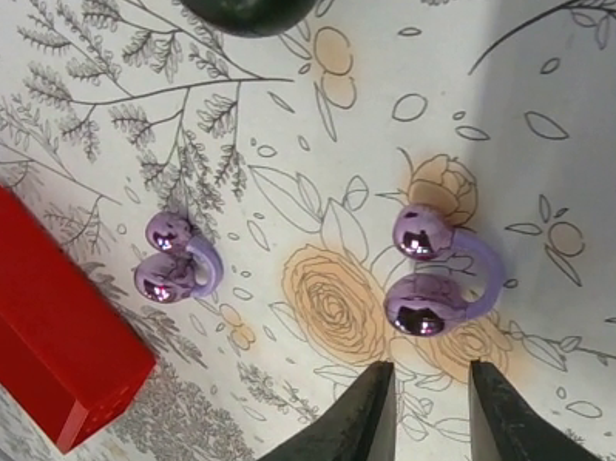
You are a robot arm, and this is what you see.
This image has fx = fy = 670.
The depth of the glossy purple clip-shaped earbud near 442,273 is 15.5 centimetres.
Out of the red rectangular block near 30,310 and the spot at 348,178, the one further from the camera is the red rectangular block near 30,310.
The vector from the glossy purple clip-shaped earbud near 442,273 to the red rectangular block near 30,310 has a length of 17.7 centimetres.
Straight-line distance, the spot at 124,133 to the spot at 348,178: 8.6 centimetres.
Between the spot at 278,202 and the spot at 459,265, the one that lies farther from the camera is the spot at 278,202.
From where the picture was taken, the spot at 386,346 is about 18.1 centimetres away.
The picture puts the spot at 179,65 at a depth of 18.6 centimetres.
